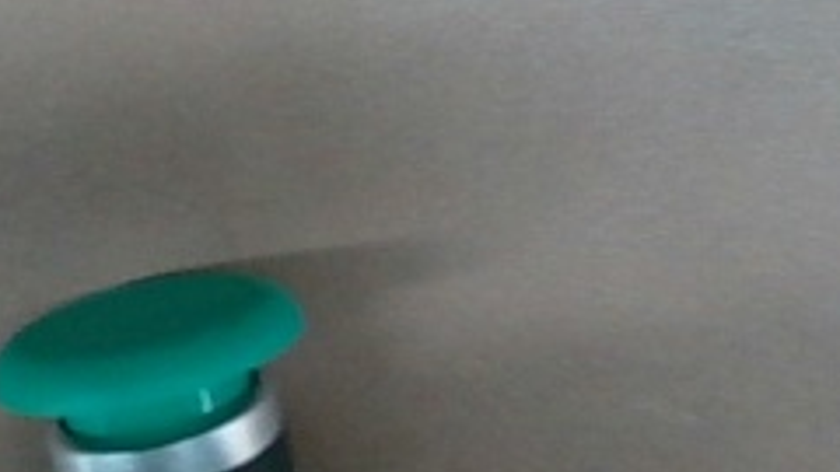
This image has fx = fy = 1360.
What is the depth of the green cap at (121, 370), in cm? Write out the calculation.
Physical size ~ 3.8 cm
Endpoints: (2, 403), (302, 321)
Size in the image = sqrt((302 - 2)**2 + (403 - 321)**2) = 311 px
Distance from the camera = focal length * physical size / size in the image = 1360 * 3.8 / 311 = 16.6 cm
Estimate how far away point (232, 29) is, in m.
0.183
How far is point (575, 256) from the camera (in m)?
0.184
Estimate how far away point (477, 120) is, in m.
0.183
